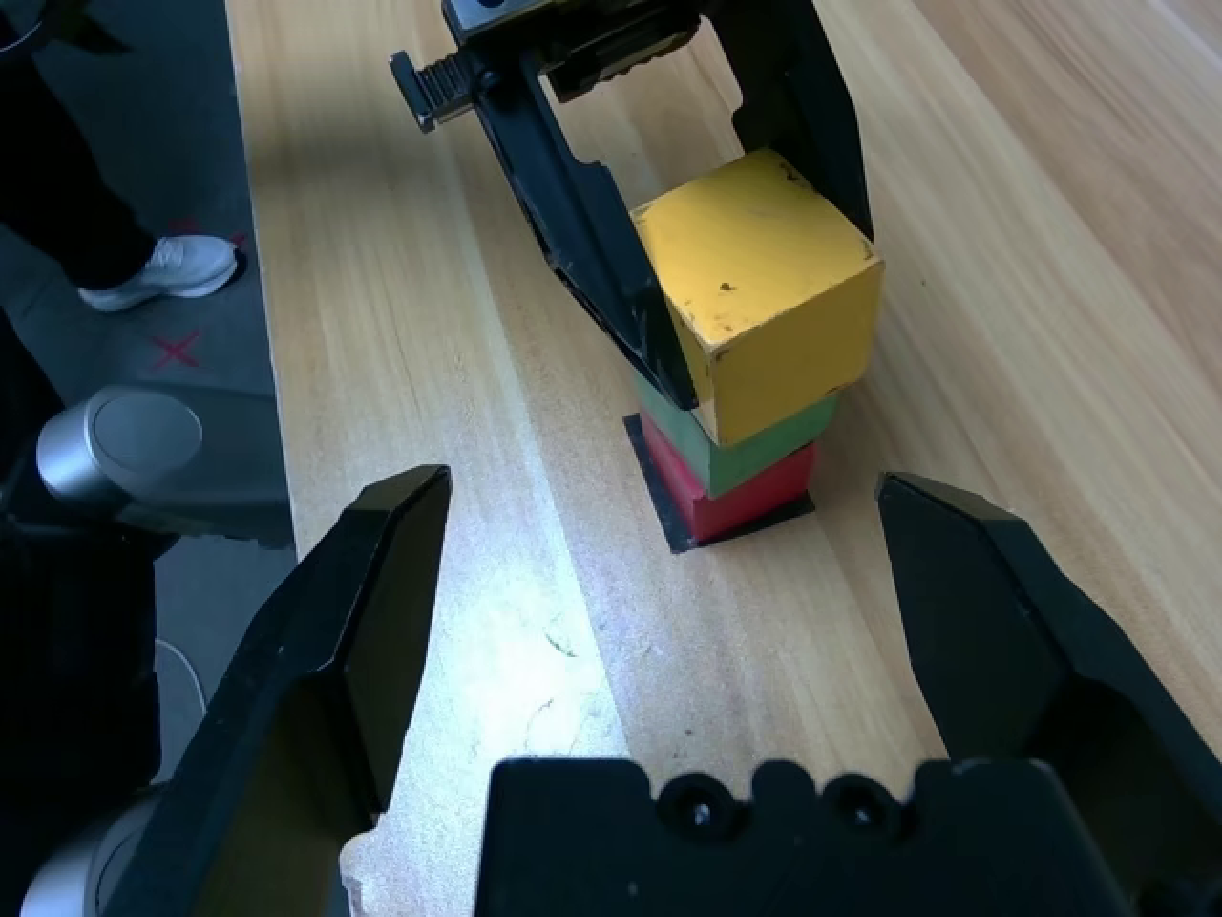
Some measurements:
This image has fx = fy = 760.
the yellow block @ [760, 289] width across = 43 millimeters
the green block @ [760, 453] camera range = 204 millimeters
d(the red block @ [737, 501], the yellow block @ [760, 289]) = 94 millimeters
farther from lens, the red block @ [737, 501] or the yellow block @ [760, 289] = the red block
